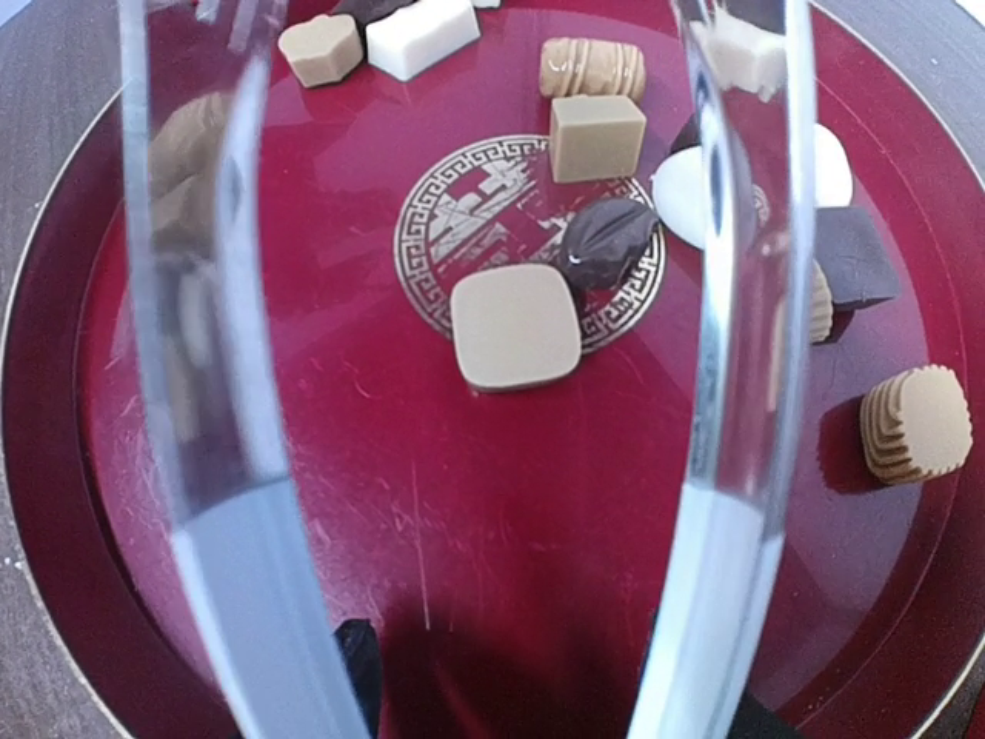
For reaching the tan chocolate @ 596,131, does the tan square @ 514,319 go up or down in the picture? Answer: Up.
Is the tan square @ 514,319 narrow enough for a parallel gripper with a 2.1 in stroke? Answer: Yes.
